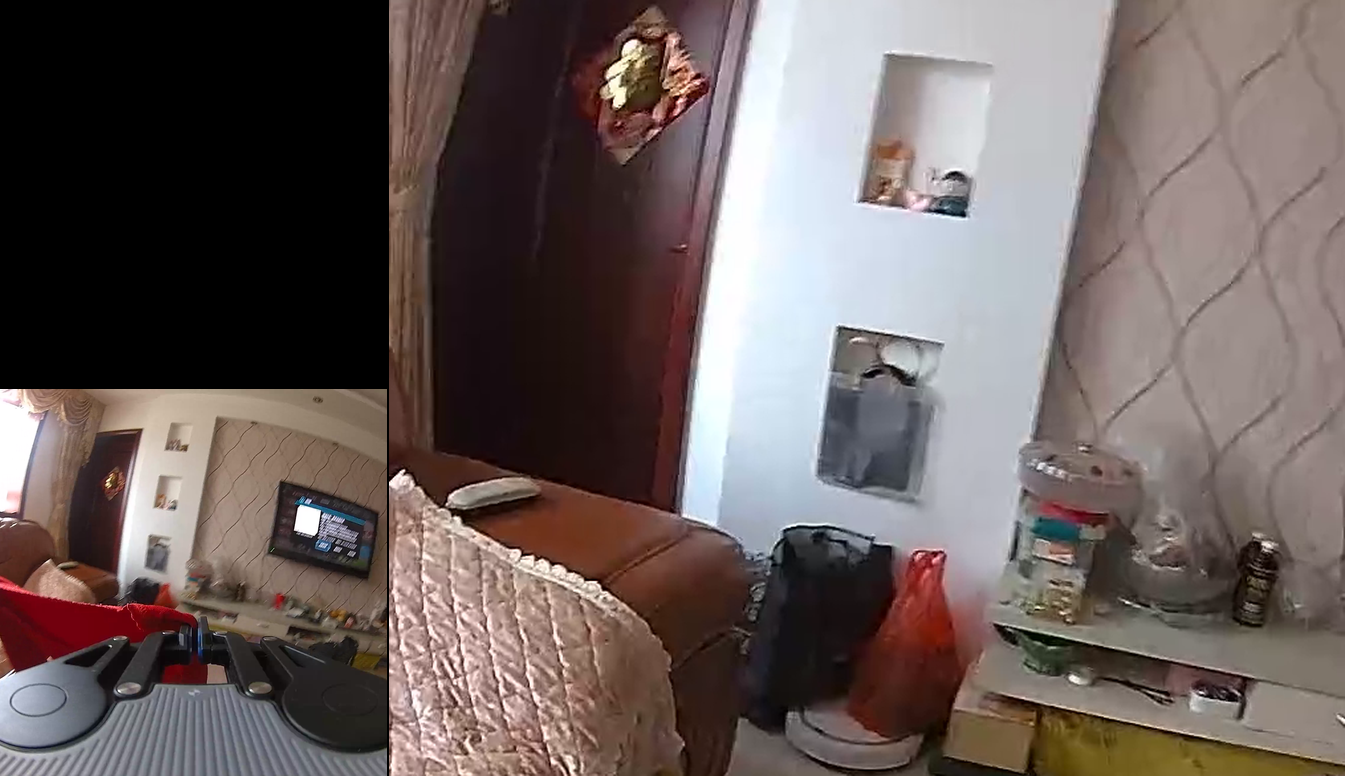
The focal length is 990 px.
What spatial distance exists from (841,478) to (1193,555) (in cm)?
79.6

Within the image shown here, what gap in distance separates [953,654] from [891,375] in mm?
620

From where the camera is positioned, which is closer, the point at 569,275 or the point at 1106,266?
the point at 1106,266

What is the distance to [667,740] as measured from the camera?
129.5cm

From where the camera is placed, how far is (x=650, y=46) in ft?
8.476

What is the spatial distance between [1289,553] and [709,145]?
1675 millimetres

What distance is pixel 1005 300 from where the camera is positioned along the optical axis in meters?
2.081

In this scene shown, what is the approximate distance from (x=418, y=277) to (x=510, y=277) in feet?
1.388

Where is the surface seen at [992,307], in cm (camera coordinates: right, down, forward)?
(26.1, -17.4, 209.2)

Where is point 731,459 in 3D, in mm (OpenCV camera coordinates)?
(-318, 159, 2304)

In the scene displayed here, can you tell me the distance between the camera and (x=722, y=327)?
7.672ft

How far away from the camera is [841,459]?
221.2 centimetres

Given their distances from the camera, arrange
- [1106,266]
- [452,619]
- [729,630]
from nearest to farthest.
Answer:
[452,619]
[729,630]
[1106,266]

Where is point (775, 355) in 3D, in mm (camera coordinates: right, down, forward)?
(-209, -78, 2253)

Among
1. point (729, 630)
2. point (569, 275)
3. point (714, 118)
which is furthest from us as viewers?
point (569, 275)

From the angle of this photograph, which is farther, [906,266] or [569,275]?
[569,275]

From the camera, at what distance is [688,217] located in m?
2.573

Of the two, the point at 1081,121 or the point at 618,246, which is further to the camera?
the point at 618,246

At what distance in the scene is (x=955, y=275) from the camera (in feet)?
6.933

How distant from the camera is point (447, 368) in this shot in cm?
262.5

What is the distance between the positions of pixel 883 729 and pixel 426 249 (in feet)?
5.435

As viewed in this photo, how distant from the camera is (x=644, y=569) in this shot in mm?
1366

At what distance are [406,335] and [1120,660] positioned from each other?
1883 mm
